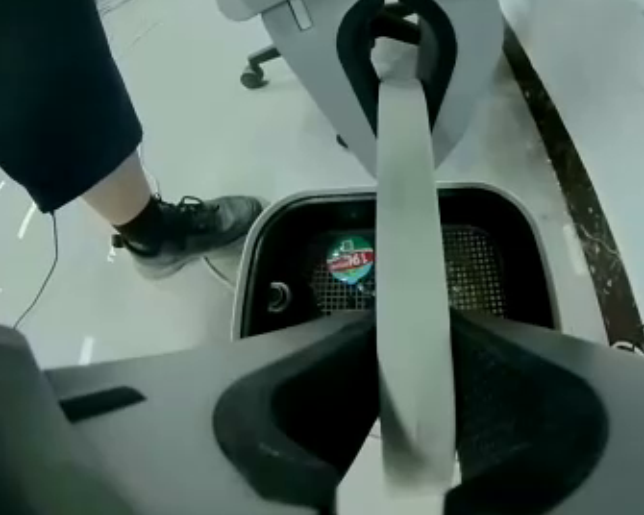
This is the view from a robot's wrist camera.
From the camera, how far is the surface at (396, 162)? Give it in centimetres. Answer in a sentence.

It's 11.1 centimeters away.

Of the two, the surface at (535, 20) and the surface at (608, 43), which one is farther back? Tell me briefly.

The surface at (535, 20), by depth.

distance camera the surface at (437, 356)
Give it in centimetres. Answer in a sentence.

The camera is 9.6 centimeters from the surface at (437, 356).

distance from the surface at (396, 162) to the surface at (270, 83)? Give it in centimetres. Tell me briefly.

About 80.5 centimeters.

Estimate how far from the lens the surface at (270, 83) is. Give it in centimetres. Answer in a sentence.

I'd estimate 75.3 centimeters.

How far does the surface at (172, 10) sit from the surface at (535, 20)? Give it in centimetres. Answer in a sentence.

I get 172.8 centimeters.

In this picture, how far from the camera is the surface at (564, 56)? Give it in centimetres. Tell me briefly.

About 34.8 centimeters.

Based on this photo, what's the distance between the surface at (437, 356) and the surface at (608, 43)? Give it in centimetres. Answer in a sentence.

They're about 55.0 centimeters apart.

